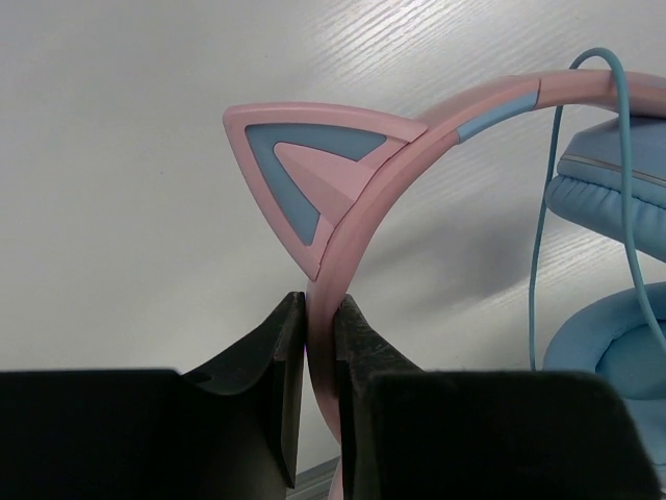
dist the cat ear seen at (302,168) to the pink headband seen at (348,240)?

approximately 0.023 m

Would the pink headband seen at (348,240) be more than 0.2 m from the camera in this shot? (Y/N)

N

From the camera, how far is the cat ear seen at (302,168)?

approximately 0.108 m

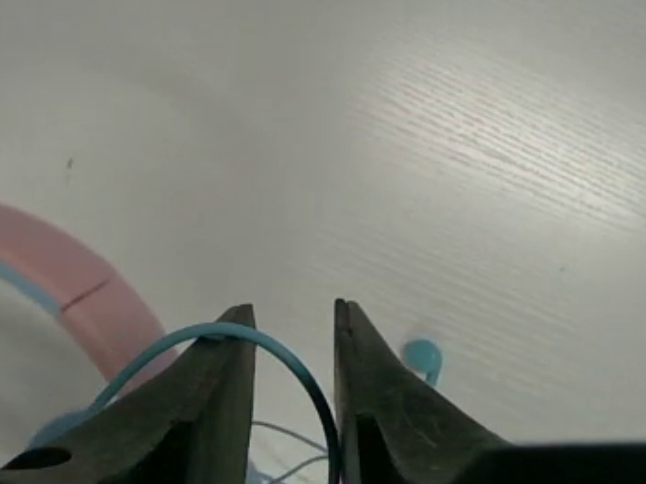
dist the surface at (314,112) to the surface at (562,400)?

approximately 0.188 m

Would the surface at (582,319) be more than 0.6 m from the camera in this shot? (Y/N)

N

From the camera, how far is the surface at (494,81)?

approximately 0.363 m

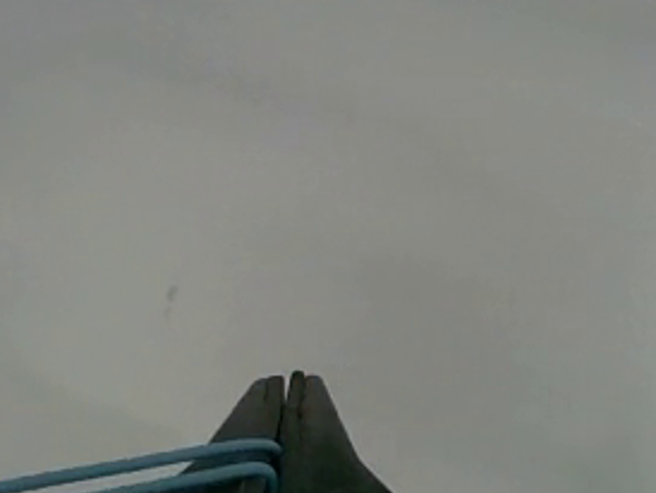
dist the surface at (463,195) to the surface at (475,396)?

approximately 0.069 m

Would the surface at (463,195) be more than 0.7 m from the camera in this shot? (Y/N)

N

From the camera, how far is the surface at (580,314)?

approximately 0.299 m

